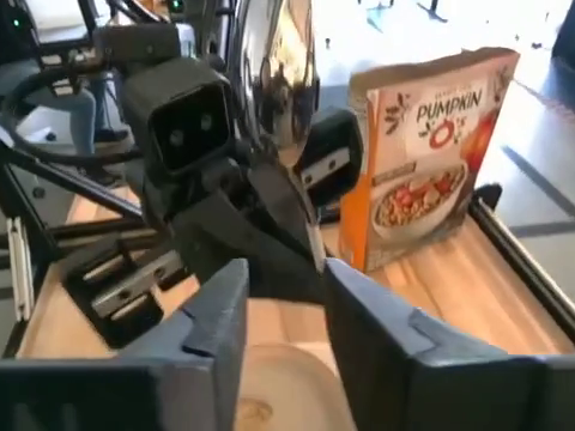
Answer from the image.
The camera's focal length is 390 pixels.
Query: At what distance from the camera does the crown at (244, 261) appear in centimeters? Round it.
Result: I don't see the crown anywhere in the frame.
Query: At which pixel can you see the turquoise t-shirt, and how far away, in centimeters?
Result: This image doesn't seem to have a turquoise t-shirt in it.
Query: Tell me: the cereal box at (421, 156) or the spot at (123, 340), which is nearer the camera?
Result: Looks like the spot at (123, 340).
Query: distance from camera to the spot at (555, 134) in centimeters? Round it.
Result: Roughly 251 cm.
Query: distance camera the spot at (521, 96)
Give it in centimeters. Round it.
Result: Approximately 292 cm.
